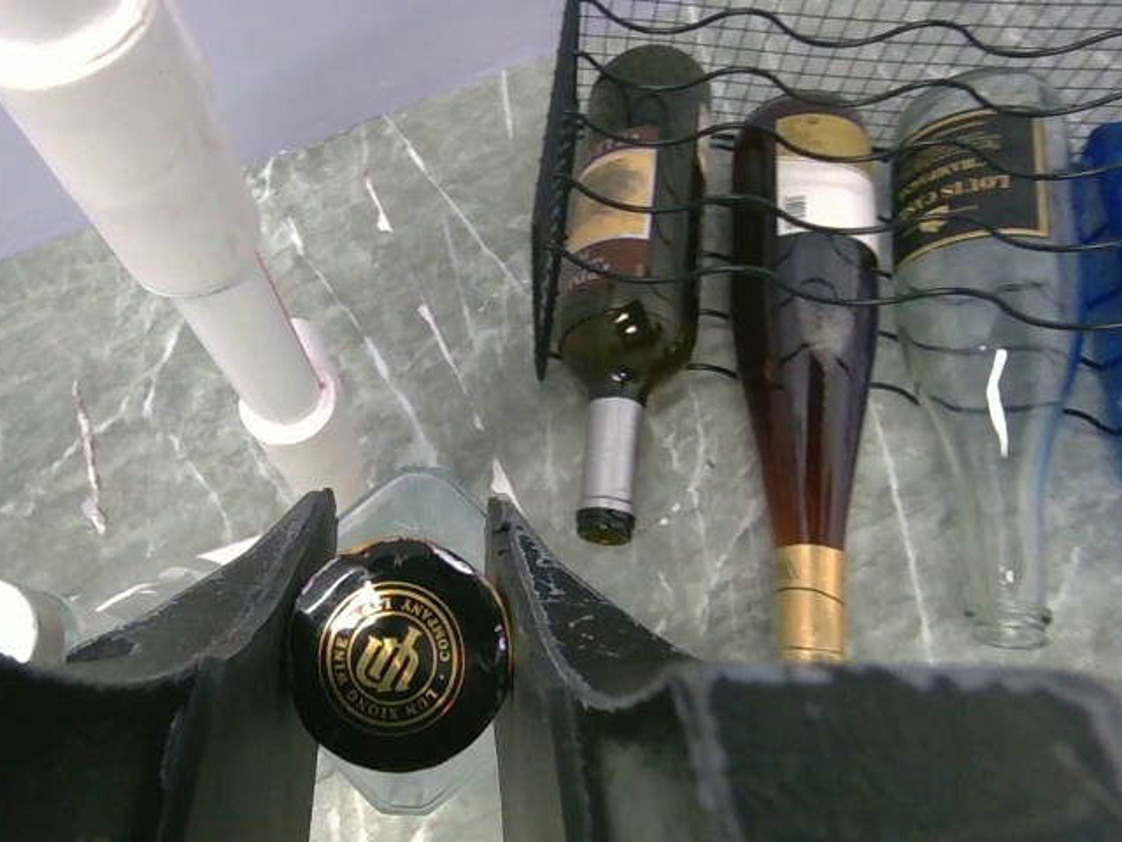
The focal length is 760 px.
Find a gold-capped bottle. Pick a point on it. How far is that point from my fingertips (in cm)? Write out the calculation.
Where the fingertips would meet: pixel (417, 514), depth ~ 14.9 cm
Gold-capped bottle: pixel (397, 658), depth ~ 9.9 cm
Forward = object depth - fingertip depth = 9.9 - 14.9 = -5.0 cm
Right of the fingertips ~ -0.1 cm
Down from the fingertips ~ 1.3 cm
Distance = sqrt(forward**2 + right**2 + down**2) = sqrt((-5.0)**2 + (-0.1)**2 + 1.3**2) = 5.2 cm
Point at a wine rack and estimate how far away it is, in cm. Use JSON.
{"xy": [870, 51], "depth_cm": 52.1}
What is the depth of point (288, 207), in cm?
51.6
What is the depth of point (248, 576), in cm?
10.0
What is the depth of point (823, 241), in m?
0.38
